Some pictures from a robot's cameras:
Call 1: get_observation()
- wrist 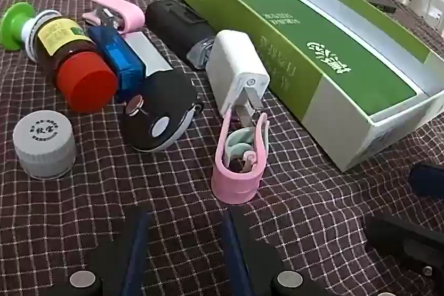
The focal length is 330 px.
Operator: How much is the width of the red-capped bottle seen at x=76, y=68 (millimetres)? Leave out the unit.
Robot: 28
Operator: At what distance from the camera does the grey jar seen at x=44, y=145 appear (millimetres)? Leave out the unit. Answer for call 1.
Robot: 127
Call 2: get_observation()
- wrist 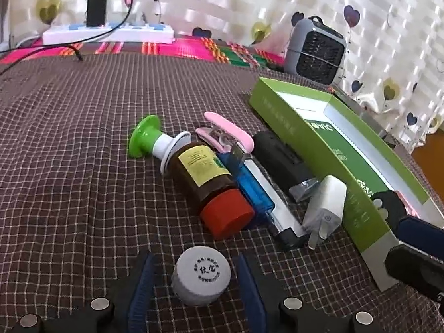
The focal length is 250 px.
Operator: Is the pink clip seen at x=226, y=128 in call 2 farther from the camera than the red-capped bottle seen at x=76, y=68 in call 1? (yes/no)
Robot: Yes.
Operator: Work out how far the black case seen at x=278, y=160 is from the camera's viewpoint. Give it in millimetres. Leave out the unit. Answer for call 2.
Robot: 185
